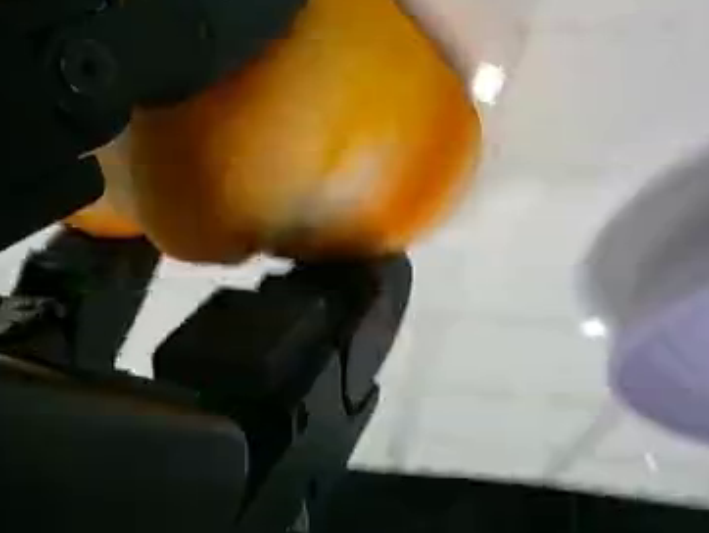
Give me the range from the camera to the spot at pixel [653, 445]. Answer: 0.376m
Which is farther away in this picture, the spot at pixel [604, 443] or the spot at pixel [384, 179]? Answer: the spot at pixel [604, 443]
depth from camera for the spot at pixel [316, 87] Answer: 0.119m
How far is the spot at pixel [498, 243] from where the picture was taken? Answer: 0.218m
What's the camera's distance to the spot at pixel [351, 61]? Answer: 0.122m
